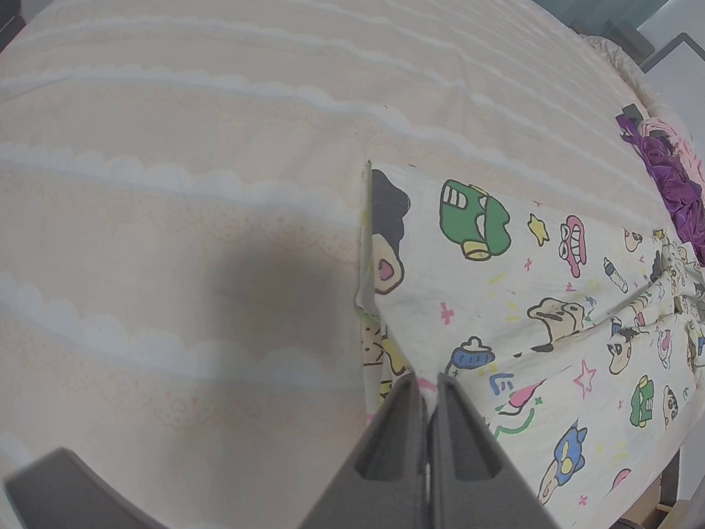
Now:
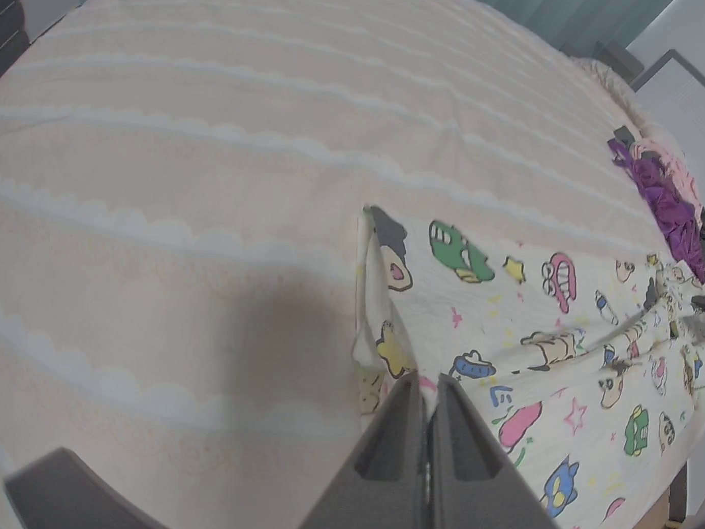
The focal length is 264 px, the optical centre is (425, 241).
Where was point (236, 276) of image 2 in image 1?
[234, 218]
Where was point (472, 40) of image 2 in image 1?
[480, 8]
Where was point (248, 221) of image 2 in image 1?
[249, 164]
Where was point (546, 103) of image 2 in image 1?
[555, 74]
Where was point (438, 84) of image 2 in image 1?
[446, 45]
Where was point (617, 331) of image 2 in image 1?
[624, 302]
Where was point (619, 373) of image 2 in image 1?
[628, 340]
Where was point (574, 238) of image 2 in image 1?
[583, 203]
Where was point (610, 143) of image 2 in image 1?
[619, 119]
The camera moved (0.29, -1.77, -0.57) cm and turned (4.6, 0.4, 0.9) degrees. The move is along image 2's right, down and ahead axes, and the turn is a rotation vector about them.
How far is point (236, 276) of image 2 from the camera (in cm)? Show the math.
Match in image 1: (234, 218)
Lens distortion: too large to triangulate
Depth by eye: about 11.1 cm
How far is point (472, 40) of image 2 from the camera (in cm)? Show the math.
Match in image 1: (480, 8)
Lens distortion: too large to triangulate
Depth by eye: about 44.3 cm
